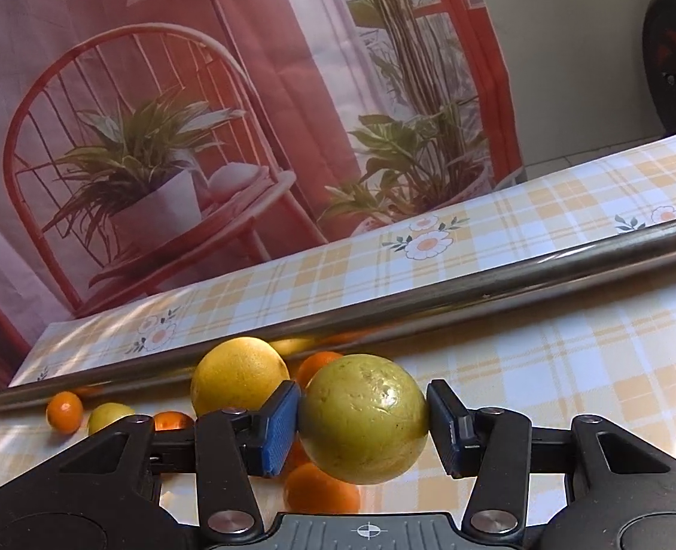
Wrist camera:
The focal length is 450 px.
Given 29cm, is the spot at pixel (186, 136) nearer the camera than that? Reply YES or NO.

NO

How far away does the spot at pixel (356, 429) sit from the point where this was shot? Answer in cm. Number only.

11.8

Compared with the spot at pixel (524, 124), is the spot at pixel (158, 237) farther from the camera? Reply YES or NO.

NO

